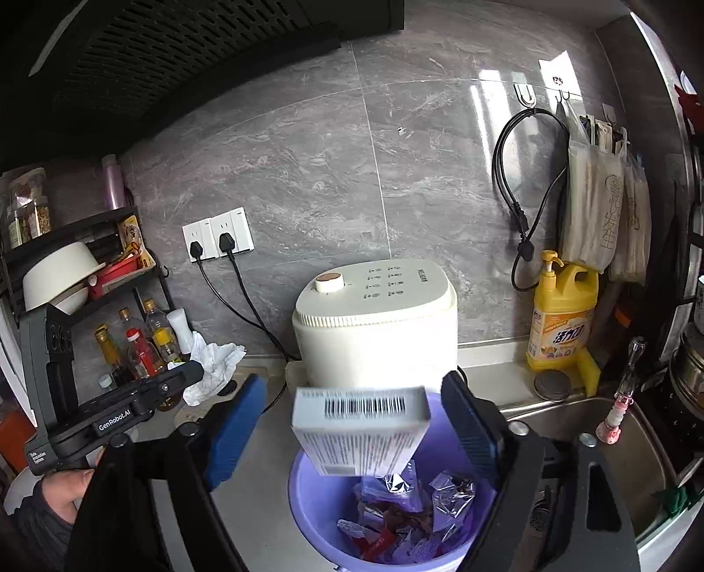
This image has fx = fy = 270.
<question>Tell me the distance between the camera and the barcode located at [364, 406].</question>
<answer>105mm</answer>
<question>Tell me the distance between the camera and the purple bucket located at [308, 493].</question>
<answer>198mm</answer>
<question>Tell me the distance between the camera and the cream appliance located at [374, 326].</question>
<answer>264mm</answer>
